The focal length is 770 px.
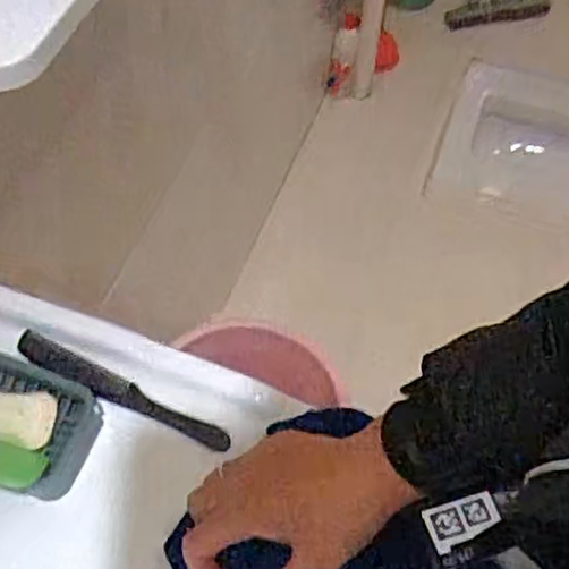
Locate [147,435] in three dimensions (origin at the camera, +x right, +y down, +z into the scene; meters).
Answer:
(-0.100, 0.110, 0.554)

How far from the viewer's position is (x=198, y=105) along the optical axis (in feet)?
5.25

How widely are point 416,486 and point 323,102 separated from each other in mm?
1473

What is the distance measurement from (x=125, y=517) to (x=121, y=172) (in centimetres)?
107.7

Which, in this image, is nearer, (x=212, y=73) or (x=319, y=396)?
(x=319, y=396)

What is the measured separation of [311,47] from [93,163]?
0.53 meters

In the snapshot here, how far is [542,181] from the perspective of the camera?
1990mm

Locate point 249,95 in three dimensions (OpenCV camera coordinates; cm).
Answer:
(-7.8, -41.5, 168.8)

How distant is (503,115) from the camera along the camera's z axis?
191.8cm

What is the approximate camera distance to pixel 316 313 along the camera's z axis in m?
2.00

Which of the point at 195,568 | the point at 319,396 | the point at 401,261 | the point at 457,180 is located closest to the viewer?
the point at 195,568

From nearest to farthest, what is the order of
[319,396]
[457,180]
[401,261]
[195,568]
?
[195,568]
[319,396]
[457,180]
[401,261]

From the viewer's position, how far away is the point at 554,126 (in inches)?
74.92

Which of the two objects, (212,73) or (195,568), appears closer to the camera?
(195,568)

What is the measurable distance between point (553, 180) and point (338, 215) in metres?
0.54

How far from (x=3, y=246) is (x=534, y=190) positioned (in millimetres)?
1328

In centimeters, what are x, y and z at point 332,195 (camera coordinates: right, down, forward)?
(12.2, -23.0, 200.6)

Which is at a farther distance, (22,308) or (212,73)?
(212,73)

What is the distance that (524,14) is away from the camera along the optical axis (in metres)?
2.06

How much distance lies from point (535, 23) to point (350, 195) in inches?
25.98

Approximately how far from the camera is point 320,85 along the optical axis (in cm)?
178.1

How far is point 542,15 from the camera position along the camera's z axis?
207.2 centimetres

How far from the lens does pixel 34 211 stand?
1404 millimetres
